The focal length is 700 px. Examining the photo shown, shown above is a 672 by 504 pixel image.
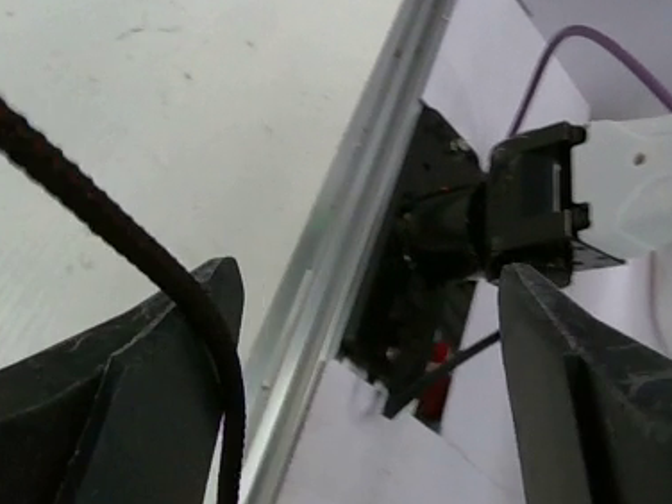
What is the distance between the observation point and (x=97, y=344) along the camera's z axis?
0.102 metres

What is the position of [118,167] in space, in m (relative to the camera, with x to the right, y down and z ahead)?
(-0.103, -0.041, 0.340)

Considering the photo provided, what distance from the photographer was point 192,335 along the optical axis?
12.5cm

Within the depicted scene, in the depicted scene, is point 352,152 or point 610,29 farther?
point 610,29

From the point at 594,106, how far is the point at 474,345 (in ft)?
1.157

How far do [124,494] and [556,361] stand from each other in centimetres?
6.1

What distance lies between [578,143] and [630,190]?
0.143ft

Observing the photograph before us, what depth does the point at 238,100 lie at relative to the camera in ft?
1.297

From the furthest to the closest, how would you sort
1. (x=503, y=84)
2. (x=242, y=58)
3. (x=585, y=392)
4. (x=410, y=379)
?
(x=503, y=84) > (x=410, y=379) > (x=242, y=58) > (x=585, y=392)

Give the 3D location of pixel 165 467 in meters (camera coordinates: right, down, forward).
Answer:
(-0.026, 0.033, 0.111)

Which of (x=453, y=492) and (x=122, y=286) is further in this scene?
(x=453, y=492)

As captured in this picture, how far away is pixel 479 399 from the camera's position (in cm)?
52.0

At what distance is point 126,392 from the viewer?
95 millimetres

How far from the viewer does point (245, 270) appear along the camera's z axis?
15.13 inches

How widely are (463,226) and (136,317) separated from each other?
0.332 m

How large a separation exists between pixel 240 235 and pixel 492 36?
0.334m

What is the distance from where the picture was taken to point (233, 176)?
38.6cm

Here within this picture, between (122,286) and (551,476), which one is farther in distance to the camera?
(122,286)

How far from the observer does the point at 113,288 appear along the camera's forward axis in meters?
0.331

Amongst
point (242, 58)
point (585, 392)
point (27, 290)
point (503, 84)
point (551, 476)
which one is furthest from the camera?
point (503, 84)

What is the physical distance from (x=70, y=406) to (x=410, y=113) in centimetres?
44.6

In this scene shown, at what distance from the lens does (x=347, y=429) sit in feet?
1.370

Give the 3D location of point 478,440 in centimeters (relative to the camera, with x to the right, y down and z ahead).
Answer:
(10.3, 13.5, 51.0)
